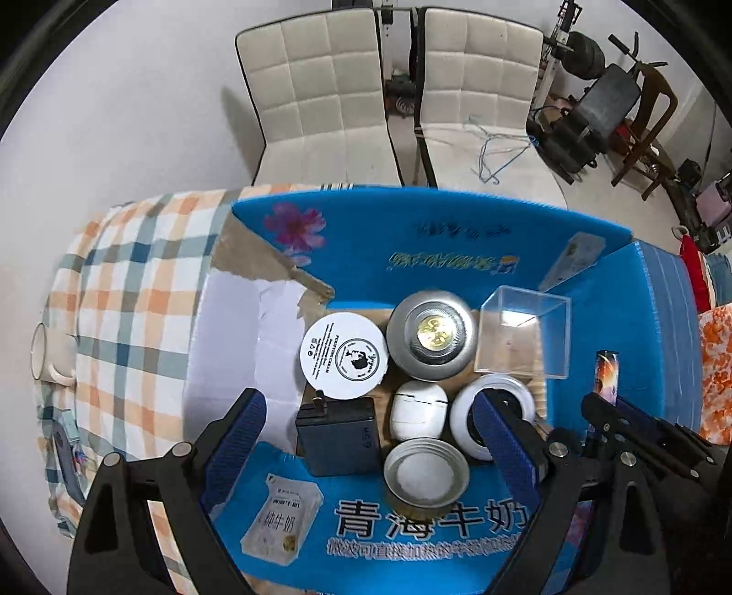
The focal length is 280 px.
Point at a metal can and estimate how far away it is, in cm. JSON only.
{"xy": [426, 476], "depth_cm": 17.2}
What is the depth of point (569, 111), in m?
0.905
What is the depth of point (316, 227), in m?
0.188
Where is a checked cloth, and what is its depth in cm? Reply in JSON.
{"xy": [128, 298], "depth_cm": 27.2}
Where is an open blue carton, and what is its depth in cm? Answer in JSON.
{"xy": [458, 238], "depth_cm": 18.8}
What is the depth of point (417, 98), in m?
0.659
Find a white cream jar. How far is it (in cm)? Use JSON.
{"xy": [343, 362], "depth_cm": 20.3}
